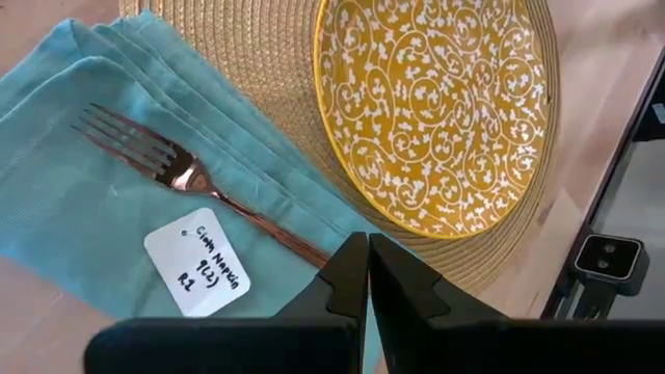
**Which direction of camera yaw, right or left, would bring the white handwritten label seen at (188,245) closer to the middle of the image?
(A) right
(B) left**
B

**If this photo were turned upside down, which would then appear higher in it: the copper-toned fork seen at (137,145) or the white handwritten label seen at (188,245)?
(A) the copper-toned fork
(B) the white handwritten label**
B

